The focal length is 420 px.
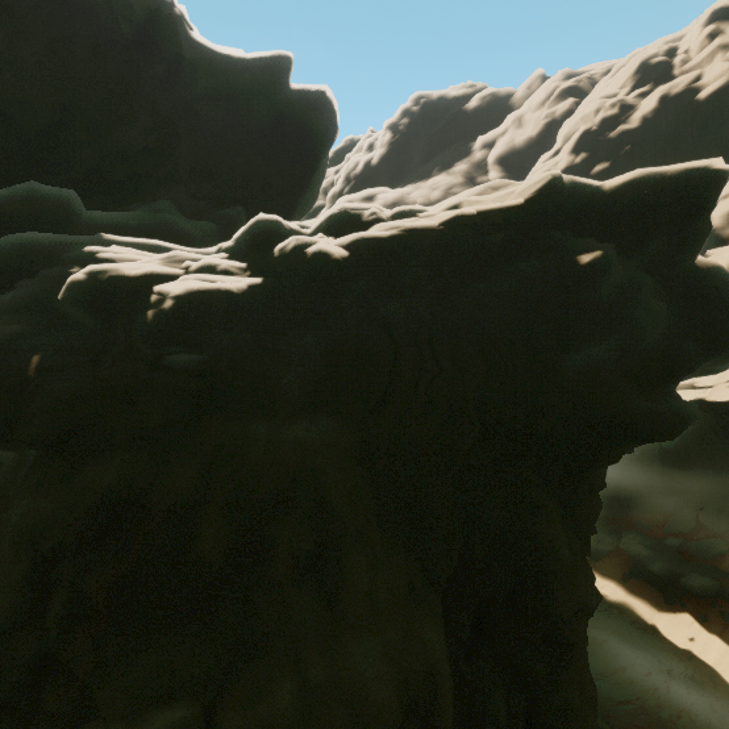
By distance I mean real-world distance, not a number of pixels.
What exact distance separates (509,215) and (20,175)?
3193 centimetres

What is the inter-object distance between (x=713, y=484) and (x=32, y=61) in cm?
4865

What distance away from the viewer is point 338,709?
23.7 feet

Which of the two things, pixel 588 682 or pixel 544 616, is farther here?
pixel 588 682

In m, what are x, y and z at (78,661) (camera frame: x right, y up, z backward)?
(-4.86, -5.01, -7.13)

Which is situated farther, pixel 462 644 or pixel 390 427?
pixel 390 427

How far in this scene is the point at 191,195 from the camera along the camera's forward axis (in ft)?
112

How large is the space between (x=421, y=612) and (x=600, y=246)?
29.8 ft

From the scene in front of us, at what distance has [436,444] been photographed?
37.2 feet

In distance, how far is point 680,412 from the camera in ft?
34.1

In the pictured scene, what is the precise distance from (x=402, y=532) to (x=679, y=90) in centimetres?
5636

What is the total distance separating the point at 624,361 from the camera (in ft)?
36.4

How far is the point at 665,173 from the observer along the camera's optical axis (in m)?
10.7

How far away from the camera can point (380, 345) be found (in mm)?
12416

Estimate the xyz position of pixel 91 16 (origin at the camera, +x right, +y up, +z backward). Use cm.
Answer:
(-1855, 2363, -2692)

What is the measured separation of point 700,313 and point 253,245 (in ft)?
40.5

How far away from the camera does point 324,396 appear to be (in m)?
12.2

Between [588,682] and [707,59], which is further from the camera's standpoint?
[707,59]

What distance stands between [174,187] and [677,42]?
198 ft

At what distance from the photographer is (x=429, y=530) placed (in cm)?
1038

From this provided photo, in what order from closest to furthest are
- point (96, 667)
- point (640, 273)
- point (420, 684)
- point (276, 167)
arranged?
1. point (96, 667)
2. point (420, 684)
3. point (640, 273)
4. point (276, 167)

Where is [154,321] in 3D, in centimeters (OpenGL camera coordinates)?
(-466, 96, -911)

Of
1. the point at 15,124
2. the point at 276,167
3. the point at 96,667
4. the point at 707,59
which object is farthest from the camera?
the point at 707,59
